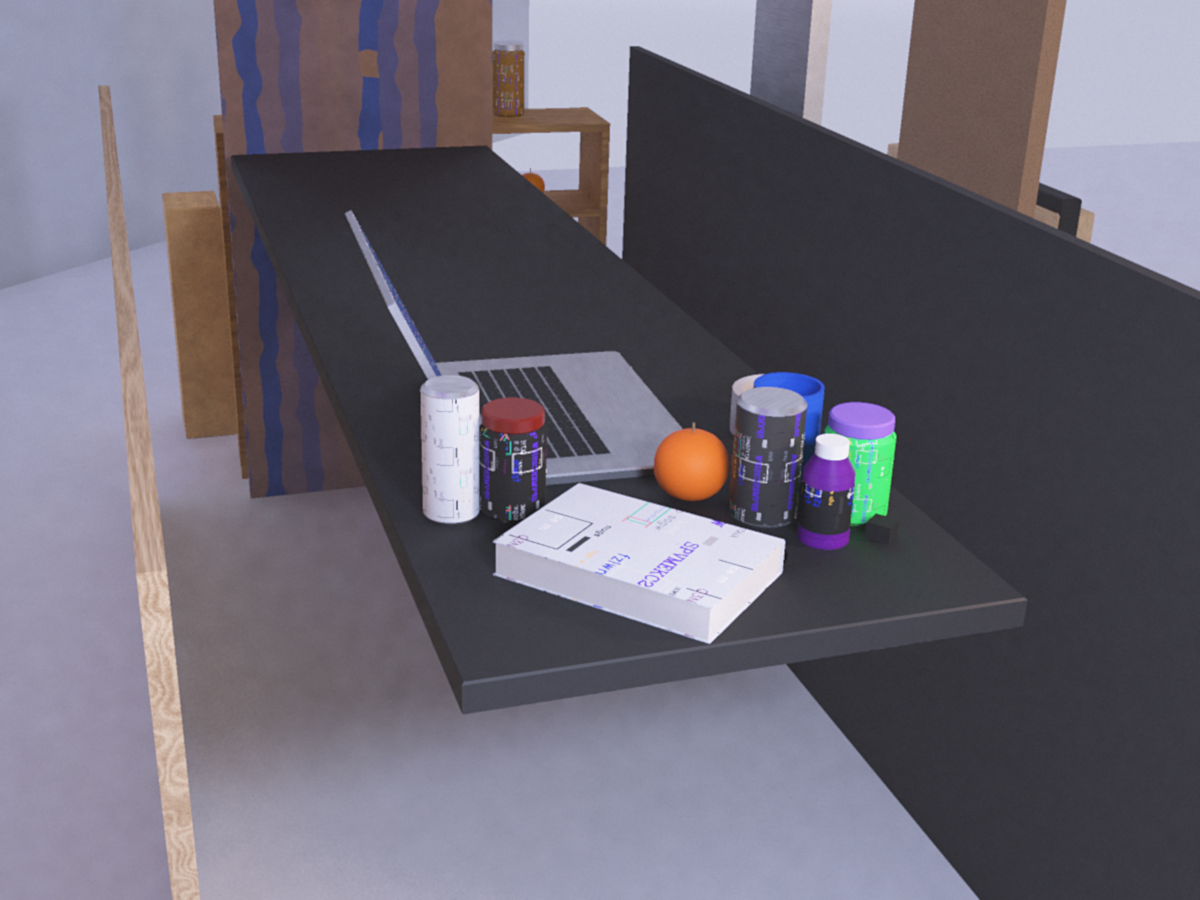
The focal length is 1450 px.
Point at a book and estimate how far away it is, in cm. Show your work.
Pixel: (641, 560)
Opposite edges: (513, 527), (758, 594)
Apparent span = √((758 - 513)² + (594 - 527)²) = 254 px
Physical span ≈ 22.4 cm
Distance = focal length · physical span / apparent span = 1450 · 22.4 / 254 = 127.9 cm
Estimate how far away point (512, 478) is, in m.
1.35
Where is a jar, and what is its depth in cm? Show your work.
Pixel: (867, 454)
Opposite edges: (860, 403), (860, 525)
Apparent span = 525 - 403 = 122 px
Physical span ≈ 11.6 cm
Distance = focal length · physical span / apparent span = 1450 · 11.6 / 122 = 137.9 cm
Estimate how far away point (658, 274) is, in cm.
294.9
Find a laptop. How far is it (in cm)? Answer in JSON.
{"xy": [572, 391], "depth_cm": 166.5}
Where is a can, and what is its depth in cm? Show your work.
Pixel: (450, 449)
Opposite edges: (450, 375), (450, 524)
Apparent span = 524 - 375 = 149 px
Physical span ≈ 14.0 cm
Distance = focal length · physical span / apparent span = 1450 · 14.0 / 149 = 136.2 cm
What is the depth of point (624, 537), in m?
1.28
